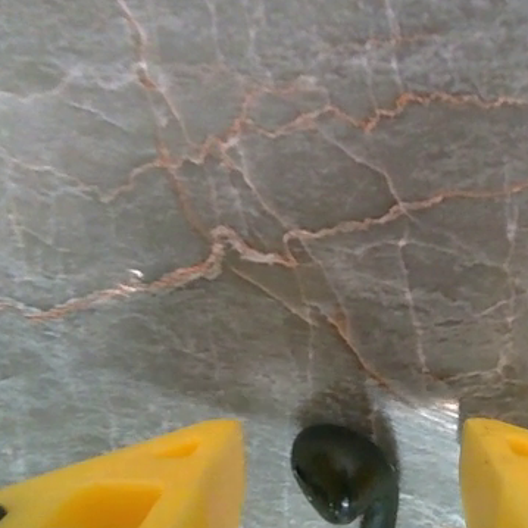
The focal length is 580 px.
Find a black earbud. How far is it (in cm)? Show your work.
Position in the image: (346, 475)
Endpoints: (323, 517), (395, 468)
Size in pixels = sqrt((395 - 323)**2 + (517 - 468)**2) = 87 px
Physical size ~ 1.4 cm
Distance from the camera = focal length * physical size / size in pixels = 580 * 1.4 / 87 = 9.3 cm
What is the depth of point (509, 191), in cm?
8.5
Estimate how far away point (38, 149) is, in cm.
9.5
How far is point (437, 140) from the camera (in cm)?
8.5
